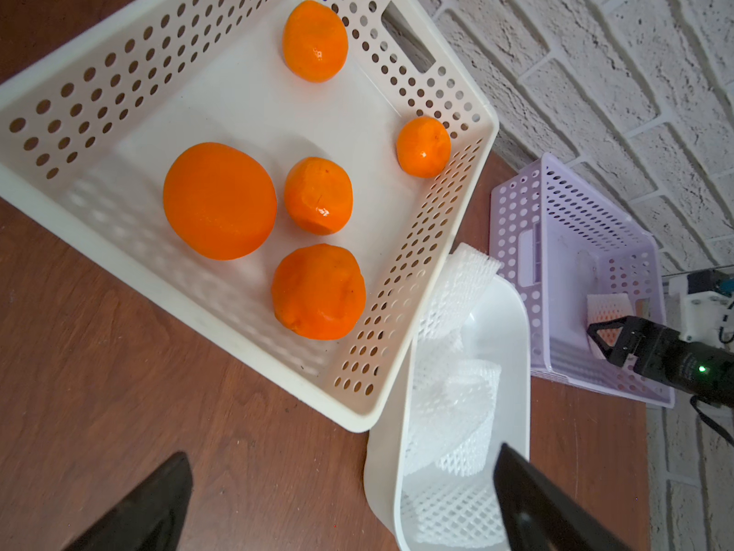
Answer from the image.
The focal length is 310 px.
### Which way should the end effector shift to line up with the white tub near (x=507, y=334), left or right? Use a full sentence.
For alignment with the white tub near (x=507, y=334), the direction of travel is right.

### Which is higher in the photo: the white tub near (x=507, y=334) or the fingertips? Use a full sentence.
The white tub near (x=507, y=334) is higher in the photo.

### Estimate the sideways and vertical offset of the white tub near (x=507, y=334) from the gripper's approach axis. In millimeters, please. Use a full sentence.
Move the gripper 181 mm to the right and 114 mm down.

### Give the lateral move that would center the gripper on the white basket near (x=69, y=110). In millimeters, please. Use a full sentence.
To be in line with the white basket near (x=69, y=110), the fingertips should slide 155 mm to the left.

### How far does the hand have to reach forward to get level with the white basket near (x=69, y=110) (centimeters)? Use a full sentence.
The approach-axis offset between the TCP and the white basket near (x=69, y=110) is 13.4 cm.

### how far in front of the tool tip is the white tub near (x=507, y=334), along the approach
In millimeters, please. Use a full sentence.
Ignoring sideways offset, the white tub near (x=507, y=334) is ahead of the fingertips along the gripper's axis by 222 mm.

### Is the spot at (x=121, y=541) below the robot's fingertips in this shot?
Yes.

